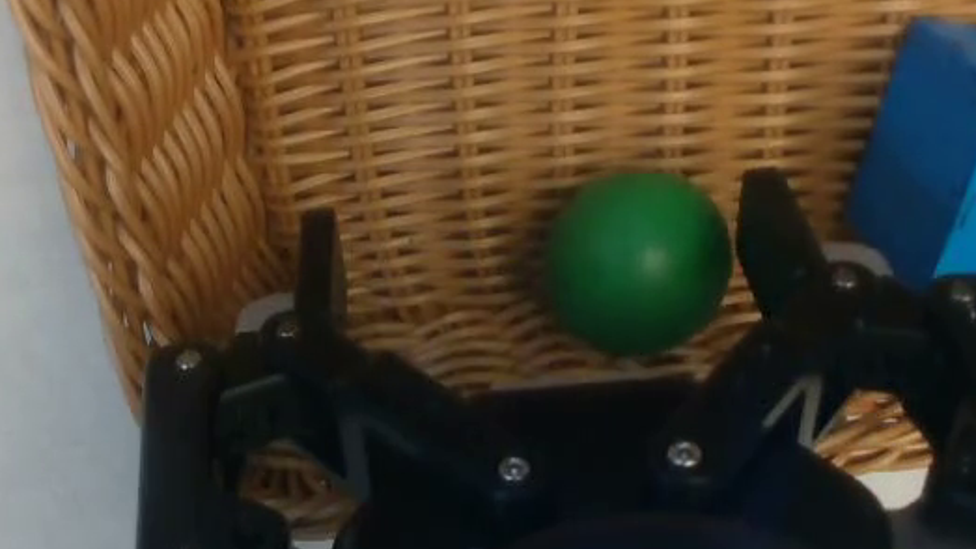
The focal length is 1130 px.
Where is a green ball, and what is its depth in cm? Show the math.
Position in the image: (637, 245)
Edges: (639, 174), (639, 353)
Size in pixels = 353 − 174 = 179 px
Physical size ≈ 4.1 cm
Depth = focal length × physical size ÷ size in pixels = 1130 × 4.1 ÷ 179 = 25.9 cm
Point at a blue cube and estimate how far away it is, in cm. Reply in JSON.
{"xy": [924, 195], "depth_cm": 24.3}
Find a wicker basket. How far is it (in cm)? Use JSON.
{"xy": [422, 71], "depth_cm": 26.4}
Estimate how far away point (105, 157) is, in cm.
22.1
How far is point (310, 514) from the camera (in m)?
0.270
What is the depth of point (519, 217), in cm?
28.3
